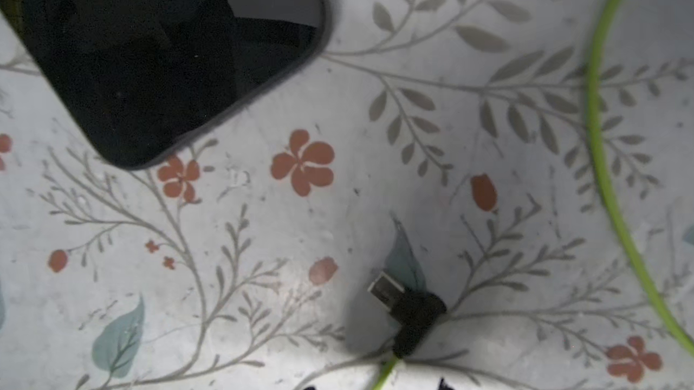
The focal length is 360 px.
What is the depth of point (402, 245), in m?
0.100
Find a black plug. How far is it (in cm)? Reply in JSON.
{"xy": [417, 307], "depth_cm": 10.2}
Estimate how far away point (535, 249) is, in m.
0.097
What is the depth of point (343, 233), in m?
0.101
